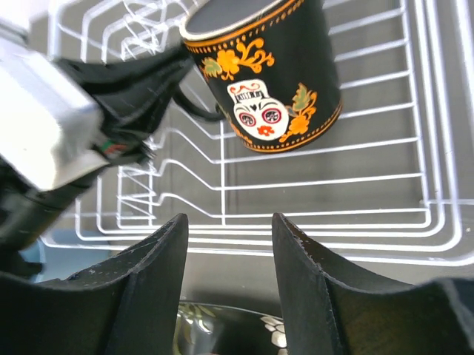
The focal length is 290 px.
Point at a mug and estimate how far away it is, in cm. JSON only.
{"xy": [262, 52], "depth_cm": 18.7}
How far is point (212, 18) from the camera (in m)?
0.198
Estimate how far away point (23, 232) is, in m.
0.211
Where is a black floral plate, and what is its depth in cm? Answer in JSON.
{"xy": [209, 329], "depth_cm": 32.9}
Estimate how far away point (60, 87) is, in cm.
12.6
